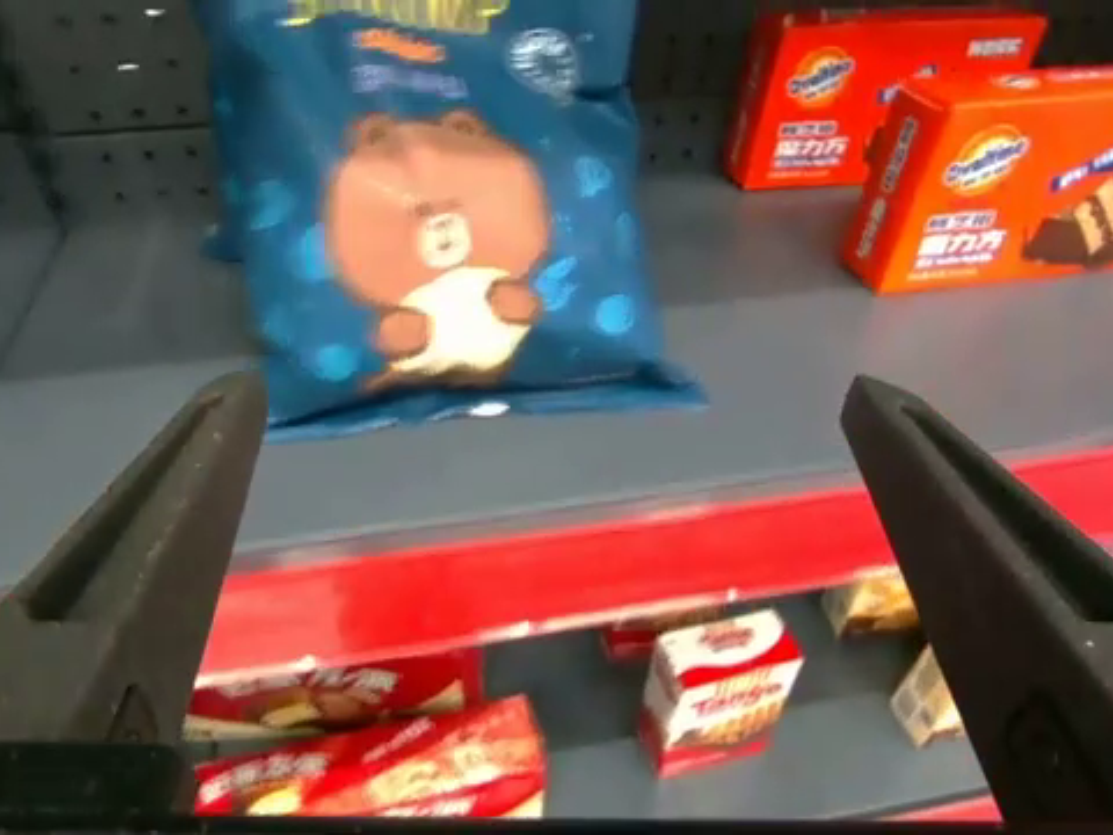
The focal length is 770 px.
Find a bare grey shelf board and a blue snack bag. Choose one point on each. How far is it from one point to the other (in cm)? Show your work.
Bare grey shelf board: pixel (1090, 360), depth ≈ 37.6 cm
Blue snack bag: pixel (430, 128), depth ≈ 28.1 cm
Offset across the image ≈ 32.4 cm
Depth offset = 37.6 − 28.1 = 9.5 cm
Distance = √(offset across the image² + depth offset²) = √(32.4² + 9.5²) = 33.8 cm
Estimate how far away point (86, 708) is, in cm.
6.9
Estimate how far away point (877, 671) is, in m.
0.699
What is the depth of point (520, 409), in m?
0.327
